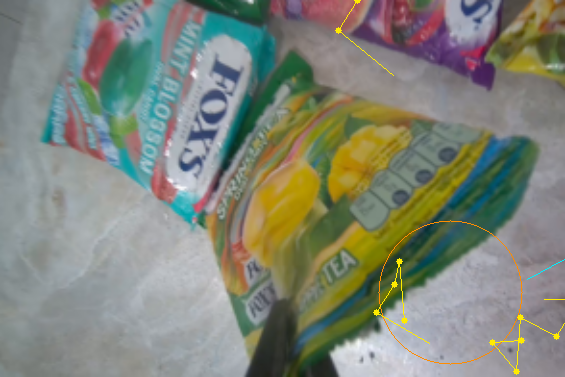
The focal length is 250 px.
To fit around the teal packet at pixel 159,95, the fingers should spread 5.1 inches.
